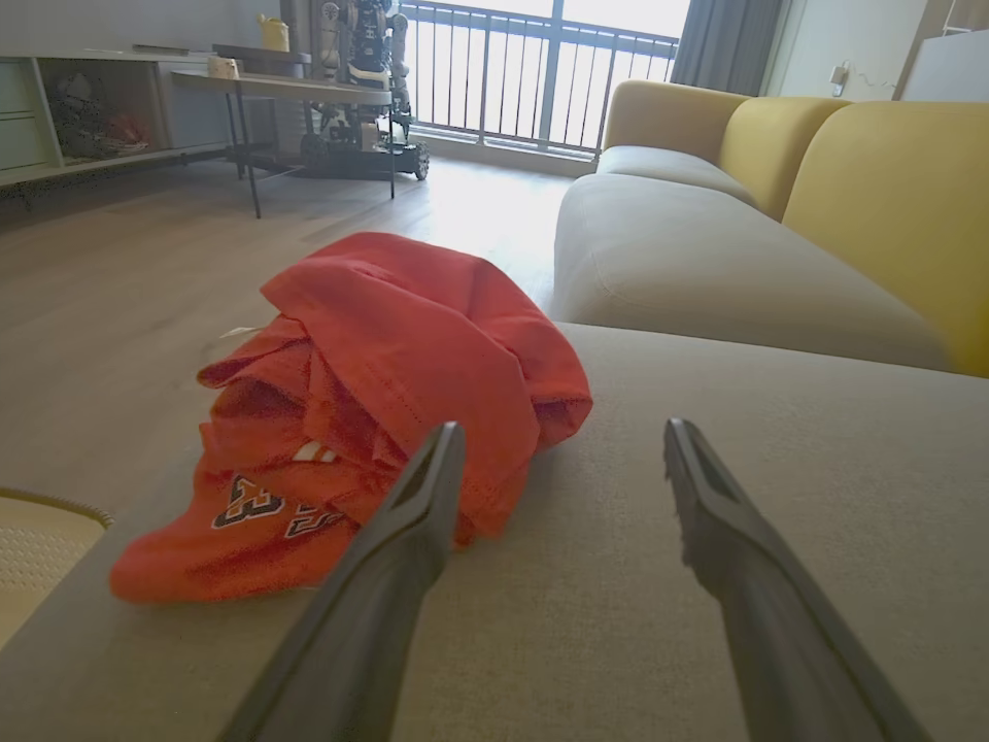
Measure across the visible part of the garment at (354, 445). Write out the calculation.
True size ≈ 19.1 cm
Opposite edges: (244, 595), (490, 264)
Size in the image = √((490 - 244)² + (595 - 264)²) = 412 px
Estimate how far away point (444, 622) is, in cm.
21.4
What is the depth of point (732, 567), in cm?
7.4
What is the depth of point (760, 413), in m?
0.375
